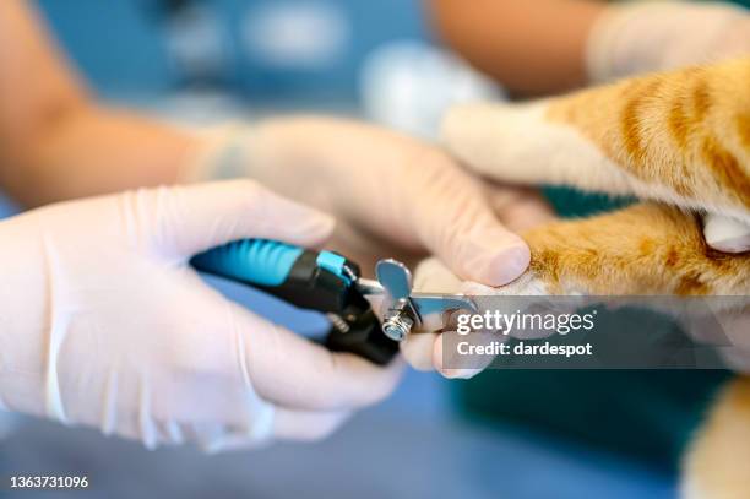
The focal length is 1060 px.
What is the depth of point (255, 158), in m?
0.45
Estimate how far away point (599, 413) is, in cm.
46.9
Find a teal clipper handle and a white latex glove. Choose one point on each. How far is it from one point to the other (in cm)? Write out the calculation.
Teal clipper handle: pixel (305, 288), depth ≈ 34.2 cm
White latex glove: pixel (382, 196), depth ≈ 40.3 cm
Offset across the image ≈ 4.2 cm
Depth offset = 40.3 − 34.2 = 6.1 cm
Total distance = √(offset across the image² + depth offset²) = √(4.2² + 6.1²) = 7.4 cm
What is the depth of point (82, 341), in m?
0.36
